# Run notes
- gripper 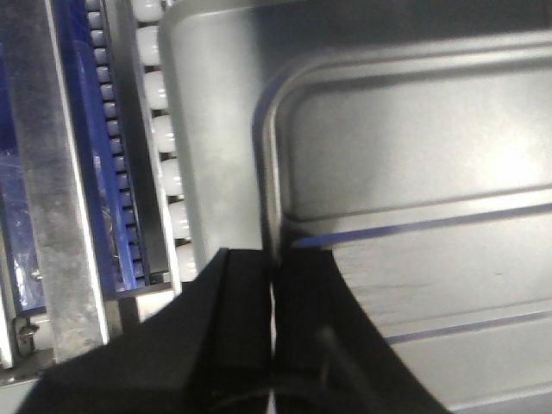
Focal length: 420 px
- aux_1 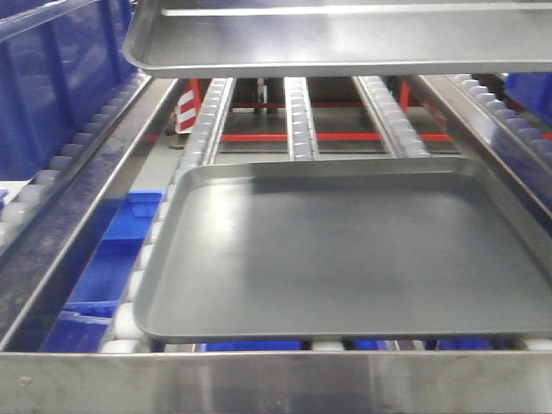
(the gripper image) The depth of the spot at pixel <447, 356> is 0.150 m.
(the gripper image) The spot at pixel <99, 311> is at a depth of 0.291 m.
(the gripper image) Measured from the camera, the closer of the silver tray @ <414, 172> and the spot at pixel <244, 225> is the silver tray @ <414, 172>.
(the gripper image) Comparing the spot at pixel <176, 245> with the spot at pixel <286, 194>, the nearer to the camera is the spot at pixel <286, 194>.
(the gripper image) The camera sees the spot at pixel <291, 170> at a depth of 0.122 m.
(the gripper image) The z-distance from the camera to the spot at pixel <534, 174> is 0.135 m.
